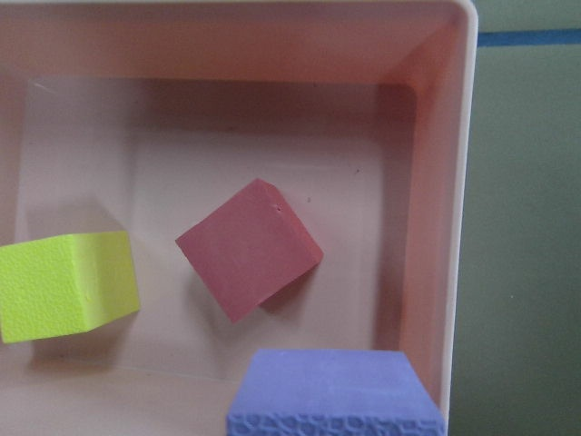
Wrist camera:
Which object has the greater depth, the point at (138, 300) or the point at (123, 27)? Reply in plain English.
Of the point at (138, 300) and the point at (123, 27), the camera is farther from the point at (138, 300).
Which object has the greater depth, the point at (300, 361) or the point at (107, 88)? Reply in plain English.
Of the point at (300, 361) and the point at (107, 88), the camera is farther from the point at (107, 88).
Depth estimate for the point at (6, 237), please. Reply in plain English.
The point at (6, 237) sits 32.6 cm from the camera.
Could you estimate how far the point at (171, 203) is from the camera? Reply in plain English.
The point at (171, 203) has a depth from the camera of 31.2 cm.
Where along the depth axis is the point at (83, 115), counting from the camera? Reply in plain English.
The z-distance from the camera to the point at (83, 115) is 32.4 cm.
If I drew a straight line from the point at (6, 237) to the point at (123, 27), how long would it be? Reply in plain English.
The distance from the point at (6, 237) to the point at (123, 27) is 19.6 cm.
